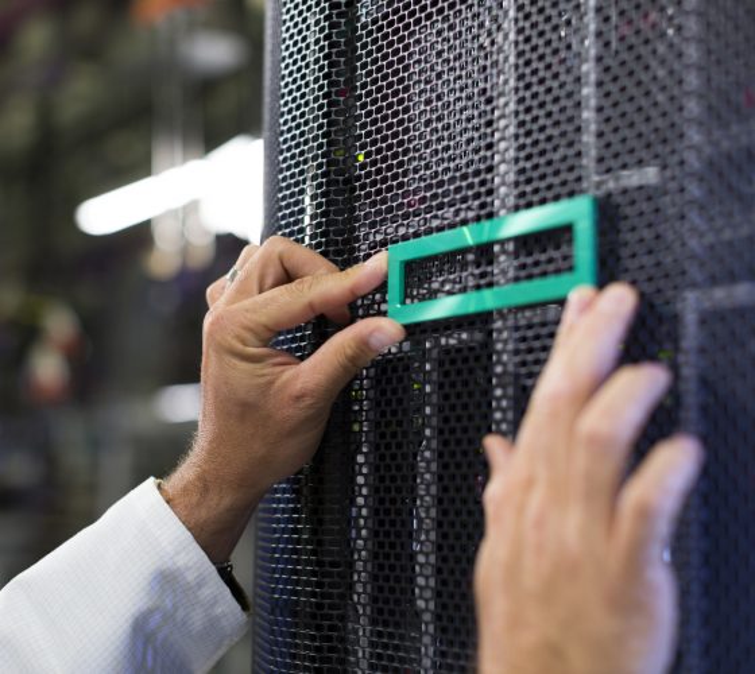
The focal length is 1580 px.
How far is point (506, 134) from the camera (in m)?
0.946
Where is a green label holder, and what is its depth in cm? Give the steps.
Position in the image: (491, 235)
Edge pixels: (388, 294), (596, 235)
Size in pixels = sqrt((596 - 388)**2 + (294 - 235)**2) = 216 px
True size ~ 12.5 cm
Distance = focal length * true size / size in pixels = 1580 * 12.5 / 216 = 91.4 cm
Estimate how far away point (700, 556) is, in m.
0.833
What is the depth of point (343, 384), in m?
1.067
